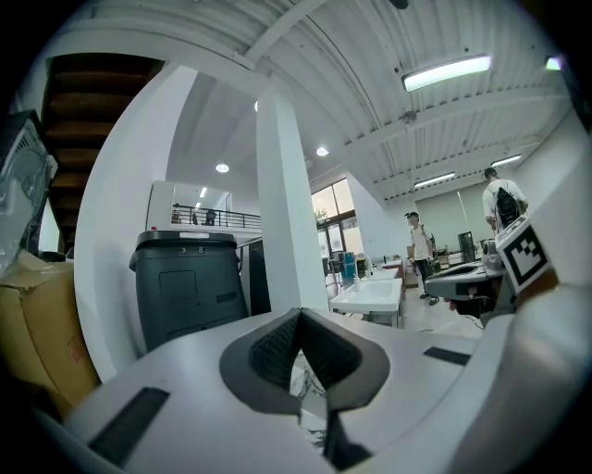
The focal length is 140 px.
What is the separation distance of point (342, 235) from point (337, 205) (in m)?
1.300

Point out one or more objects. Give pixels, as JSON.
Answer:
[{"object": "long ceiling strip light", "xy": [446, 72]}]

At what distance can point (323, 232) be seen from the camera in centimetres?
622.6

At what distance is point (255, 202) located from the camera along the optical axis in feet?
21.694

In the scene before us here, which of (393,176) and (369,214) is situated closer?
(393,176)

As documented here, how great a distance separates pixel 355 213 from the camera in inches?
202.57

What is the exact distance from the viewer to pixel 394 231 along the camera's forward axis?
4.330 metres

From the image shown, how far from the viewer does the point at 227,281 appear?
673 mm

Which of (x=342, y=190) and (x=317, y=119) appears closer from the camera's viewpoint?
(x=317, y=119)

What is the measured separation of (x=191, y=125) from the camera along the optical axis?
2.445 meters

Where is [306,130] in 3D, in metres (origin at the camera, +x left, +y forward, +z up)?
(-0.110, 1.474, 1.317)

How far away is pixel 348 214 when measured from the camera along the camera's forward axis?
5455mm

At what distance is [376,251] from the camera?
4664 mm

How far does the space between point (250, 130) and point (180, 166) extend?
8.890ft

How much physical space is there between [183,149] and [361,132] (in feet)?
15.333

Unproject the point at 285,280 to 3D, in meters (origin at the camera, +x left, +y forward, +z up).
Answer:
(0.058, 0.642, -0.203)

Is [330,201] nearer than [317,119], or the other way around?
[317,119]

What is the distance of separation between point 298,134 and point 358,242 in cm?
499.2
